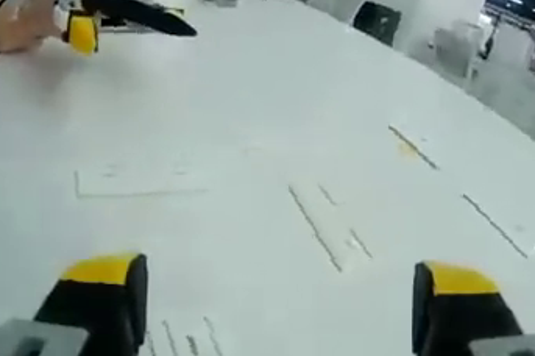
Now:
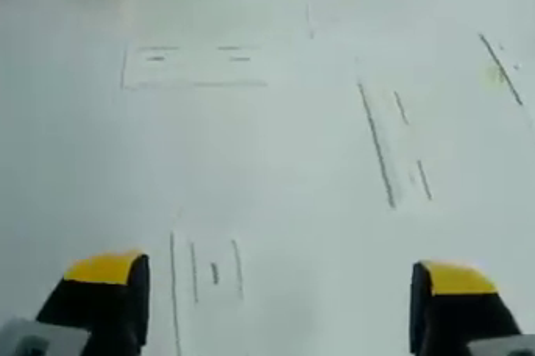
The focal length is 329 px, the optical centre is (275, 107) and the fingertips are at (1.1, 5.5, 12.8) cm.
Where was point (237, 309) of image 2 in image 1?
out of view
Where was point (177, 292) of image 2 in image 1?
out of view
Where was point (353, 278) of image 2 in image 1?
[322, 334]
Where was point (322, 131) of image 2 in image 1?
[262, 223]
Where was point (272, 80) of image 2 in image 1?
[212, 187]
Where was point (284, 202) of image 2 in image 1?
[242, 281]
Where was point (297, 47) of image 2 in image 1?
[229, 160]
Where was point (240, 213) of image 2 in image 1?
[207, 295]
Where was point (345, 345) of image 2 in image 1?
out of view
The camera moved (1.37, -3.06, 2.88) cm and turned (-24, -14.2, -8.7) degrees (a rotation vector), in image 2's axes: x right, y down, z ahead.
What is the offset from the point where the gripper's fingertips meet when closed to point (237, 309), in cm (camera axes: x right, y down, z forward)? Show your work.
In image 1: out of view, so can't triangulate
Estimated depth ≈ 13.8 cm
Right of the camera ≈ -1.9 cm
Down from the camera ≈ 9.9 cm
From the fingertips = (right, down, depth) − fingertips = (-1.9, 9.9, 13.8) − (1.1, 5.5, 12.8) = (-3.0, 4.4, 1.0) cm
Between the fingers? no
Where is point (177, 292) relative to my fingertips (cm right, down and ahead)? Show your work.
In image 1: out of view, so can't triangulate
Estimated depth ≈ 13.6 cm
Right of the camera ≈ -4.8 cm
Down from the camera ≈ 9.0 cm
From the fingertips = (right, down, depth) − fingertips = (-4.8, 9.0, 13.6) − (1.1, 5.5, 12.8) = (-5.9, 3.5, 0.8) cm
Between the fingers? no
